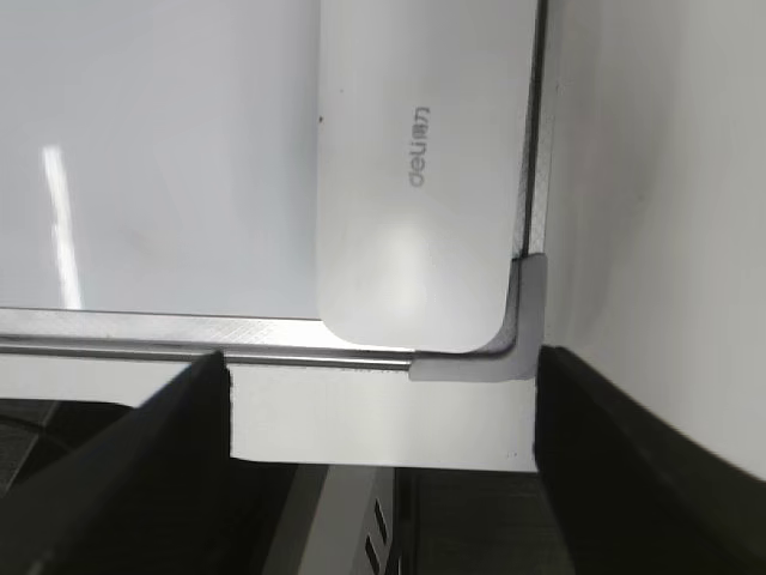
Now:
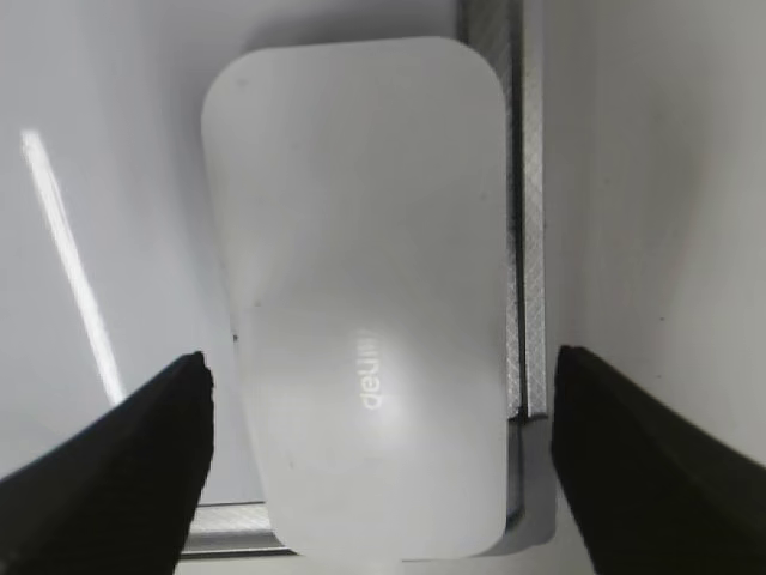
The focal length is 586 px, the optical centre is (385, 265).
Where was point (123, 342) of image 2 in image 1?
[208, 162]
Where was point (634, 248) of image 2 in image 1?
[625, 127]
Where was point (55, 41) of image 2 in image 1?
out of view
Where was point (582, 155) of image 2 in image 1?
[591, 44]
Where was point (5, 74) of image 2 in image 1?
out of view
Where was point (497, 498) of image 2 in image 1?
[498, 299]
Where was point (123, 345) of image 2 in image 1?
[208, 166]
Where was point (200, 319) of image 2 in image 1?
[274, 148]
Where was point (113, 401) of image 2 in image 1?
[189, 216]
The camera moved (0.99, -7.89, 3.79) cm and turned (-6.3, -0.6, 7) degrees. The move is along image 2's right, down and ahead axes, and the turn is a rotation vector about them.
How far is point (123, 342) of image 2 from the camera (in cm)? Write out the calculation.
Same point in image 1: (208, 162)
Lens distortion: small
With the camera's turn undone = (208, 162) rotated by (6.3, 0.6, -7) degrees = (195, 117)
Parallax in y = 117 - 342 = -225 px
Pixels from centre = 117 - 265 = -148 px
Depth = (focal length * move down - pixels from centre * move ahead) / parallax = (586 * (-7.89) - (-148) * 3.79) / (-225) = (-4623.54 - (-560.92)) / (-225) = -4062.62 / (-225) = 18.1 cm
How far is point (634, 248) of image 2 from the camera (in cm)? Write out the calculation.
Same point in image 1: (625, 127)
Lens distortion: small
With the camera's turn undone = (625, 127) rotated by (6.3, 0.6, -7) degrees = (618, 26)
Parallax in y = 26 - 248 = -222 px
Pixels from centre = 26 - 265 = -239 px
Depth = (focal length * move down - pixels from centre * move ahead) / parallax = (586 * (-7.89) - (-239) * 3.79) / (-222) = (-4623.54 - (-905.81)) / (-222) = -3717.73 / (-222) = 16.7 cm
